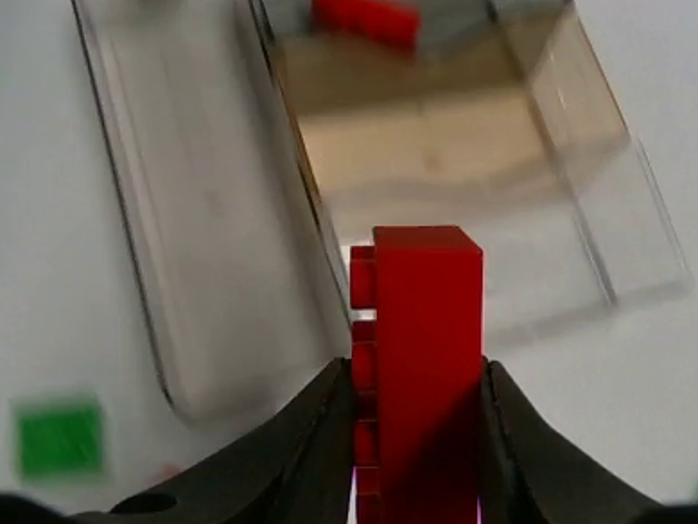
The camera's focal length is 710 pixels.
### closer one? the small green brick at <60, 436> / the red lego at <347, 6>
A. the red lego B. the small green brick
B.

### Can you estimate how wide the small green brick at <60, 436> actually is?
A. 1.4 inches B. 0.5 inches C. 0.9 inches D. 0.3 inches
A.

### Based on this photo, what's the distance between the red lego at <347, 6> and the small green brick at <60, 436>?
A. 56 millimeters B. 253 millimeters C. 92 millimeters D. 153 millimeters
B.

